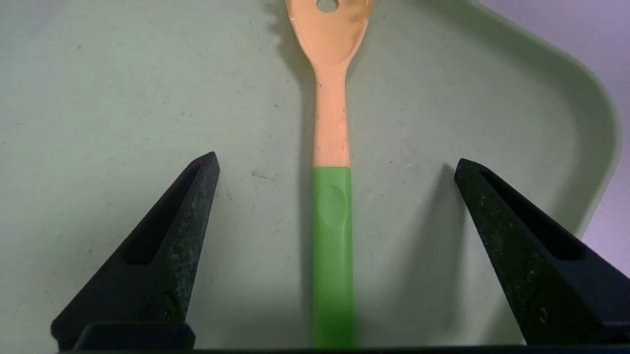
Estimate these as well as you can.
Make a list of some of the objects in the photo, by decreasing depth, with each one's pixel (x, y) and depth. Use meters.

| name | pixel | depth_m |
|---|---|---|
| light green tray | [103, 104] | 0.130 |
| orange and green spoon | [330, 41] | 0.126 |

